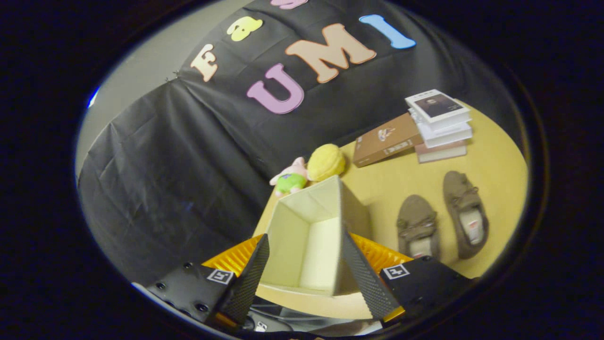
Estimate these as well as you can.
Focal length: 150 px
1. quick check: the spot at pixel (271, 155) or the spot at pixel (339, 193) closer to cam?
The spot at pixel (339, 193).
2. From the viewpoint of this shot, is the spot at pixel (204, 195) under 52 centimeters away? Reply YES or NO.
NO.
3. Is the spot at pixel (217, 262) more than 20 centimeters from where the picture was taken? Reply YES or NO.
NO.
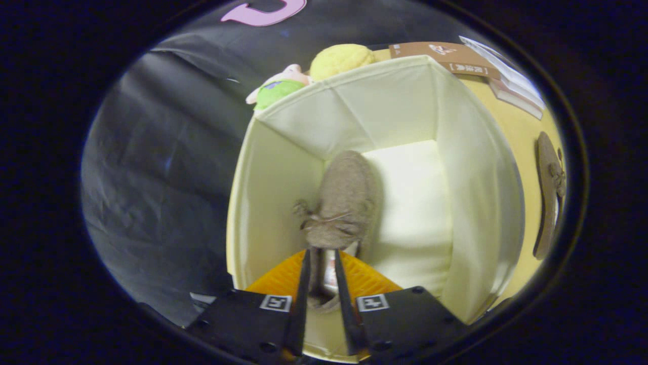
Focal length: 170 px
4. quick check: the spot at pixel (375, 82) or the spot at pixel (295, 186) closer to cam?
The spot at pixel (375, 82).
5. From the viewpoint of this shot, is the spot at pixel (392, 202) under 40 centimeters away? Reply YES or NO.
YES.
6. Is the spot at pixel (217, 142) more than 100 centimeters from where the picture was taken? Reply YES or NO.
NO.
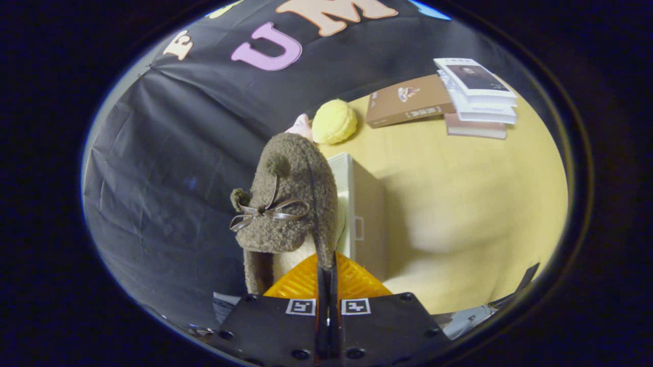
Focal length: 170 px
7. quick check: the spot at pixel (285, 118) or the spot at pixel (314, 88) closer to cam?
The spot at pixel (314, 88).
8. From the viewpoint of this shot, is the spot at pixel (404, 300) under 12 centimeters away? Reply YES or NO.
YES.
9. Is the spot at pixel (228, 277) more than 50 centimeters from where the picture was taken? Reply YES or NO.
YES.
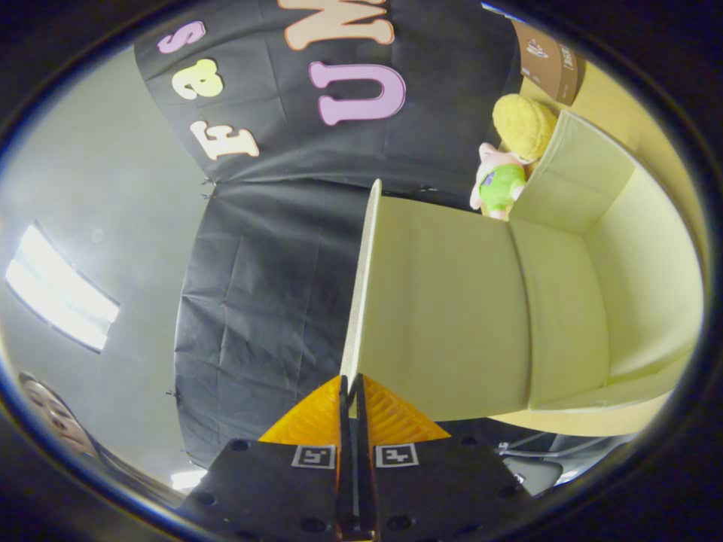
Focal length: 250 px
10. quick check: the spot at pixel (192, 159) or the spot at pixel (198, 122) closer to cam?
The spot at pixel (198, 122).
11. From the viewpoint of this shot, is the spot at pixel (209, 252) under 53 centimeters away? Reply YES or NO.
NO.
12. Is the spot at pixel (432, 254) more than 13 centimeters from where the picture was taken? Reply YES or NO.
YES.
